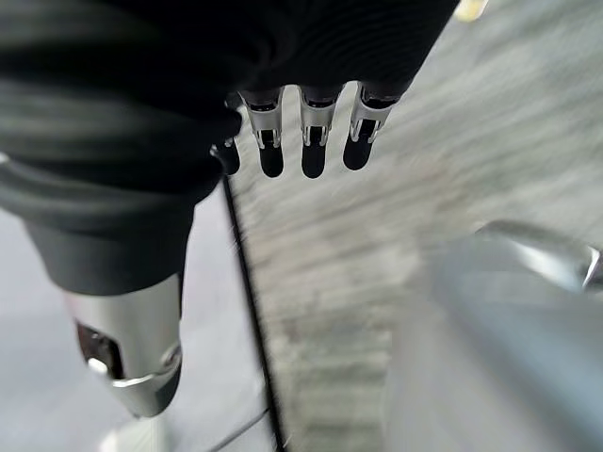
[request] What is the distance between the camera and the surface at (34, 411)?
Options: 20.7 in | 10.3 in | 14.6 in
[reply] 14.6 in
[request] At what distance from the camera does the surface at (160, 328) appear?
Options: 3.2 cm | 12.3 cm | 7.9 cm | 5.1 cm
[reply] 7.9 cm
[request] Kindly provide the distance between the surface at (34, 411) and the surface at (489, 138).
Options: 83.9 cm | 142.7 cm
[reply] 83.9 cm
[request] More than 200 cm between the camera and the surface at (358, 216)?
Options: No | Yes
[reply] No
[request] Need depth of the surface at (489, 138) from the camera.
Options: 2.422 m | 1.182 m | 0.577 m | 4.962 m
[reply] 0.577 m
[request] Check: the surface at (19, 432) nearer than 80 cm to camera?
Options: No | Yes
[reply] Yes
